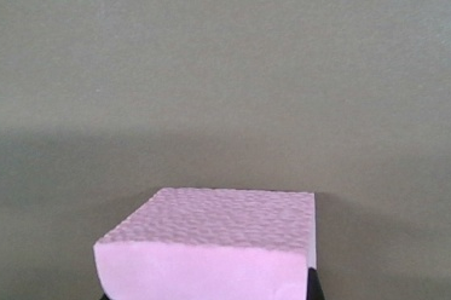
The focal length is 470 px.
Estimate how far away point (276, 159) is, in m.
0.18
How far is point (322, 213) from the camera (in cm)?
17.9
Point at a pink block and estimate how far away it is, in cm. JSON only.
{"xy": [203, 267], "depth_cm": 11.5}
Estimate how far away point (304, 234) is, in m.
0.12
